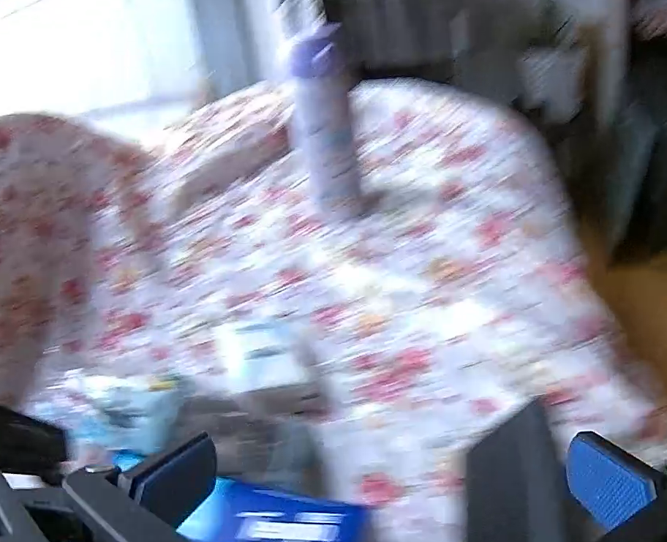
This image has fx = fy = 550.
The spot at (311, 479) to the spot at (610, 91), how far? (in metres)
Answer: ~1.069 metres
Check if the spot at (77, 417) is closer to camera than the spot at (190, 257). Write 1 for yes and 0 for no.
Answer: 1
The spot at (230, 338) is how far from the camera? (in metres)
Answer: ~0.369 metres
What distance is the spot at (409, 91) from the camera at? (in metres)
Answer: ~0.780 metres
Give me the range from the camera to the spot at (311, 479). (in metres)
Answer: ~0.303 metres
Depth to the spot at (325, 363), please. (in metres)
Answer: ~0.384 metres
